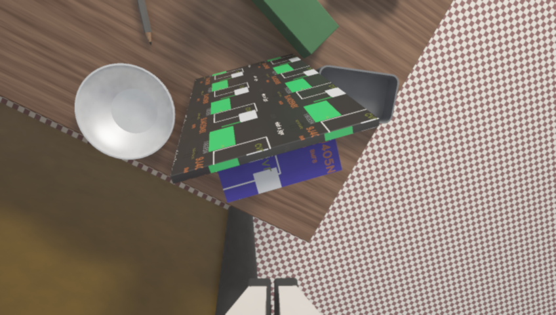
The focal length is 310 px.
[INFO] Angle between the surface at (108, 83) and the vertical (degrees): 51 degrees
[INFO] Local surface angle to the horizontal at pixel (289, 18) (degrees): 0 degrees
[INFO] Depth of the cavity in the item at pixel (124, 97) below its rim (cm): 3.1 cm
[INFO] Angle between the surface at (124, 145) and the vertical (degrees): 49 degrees
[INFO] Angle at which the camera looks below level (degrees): 77 degrees
